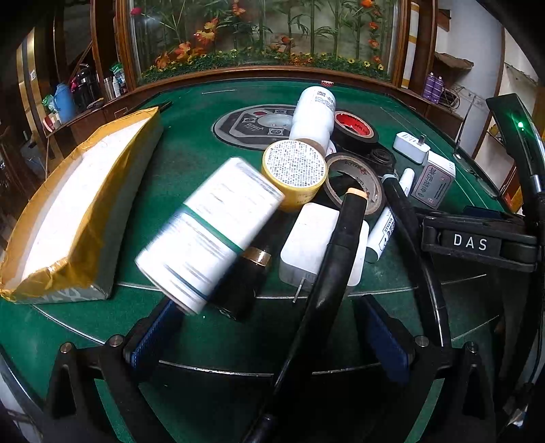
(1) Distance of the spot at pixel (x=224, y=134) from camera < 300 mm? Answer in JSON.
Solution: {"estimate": true}
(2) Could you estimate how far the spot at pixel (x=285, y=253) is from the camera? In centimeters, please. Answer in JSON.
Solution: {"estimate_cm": 10.7}
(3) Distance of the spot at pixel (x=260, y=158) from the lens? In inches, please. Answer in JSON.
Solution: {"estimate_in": 8.5}
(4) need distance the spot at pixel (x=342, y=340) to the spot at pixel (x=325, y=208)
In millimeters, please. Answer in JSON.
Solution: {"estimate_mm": 77}
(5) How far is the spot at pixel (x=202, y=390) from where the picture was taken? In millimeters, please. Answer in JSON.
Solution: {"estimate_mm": 84}
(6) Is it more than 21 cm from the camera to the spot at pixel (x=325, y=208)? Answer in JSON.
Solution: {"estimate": false}
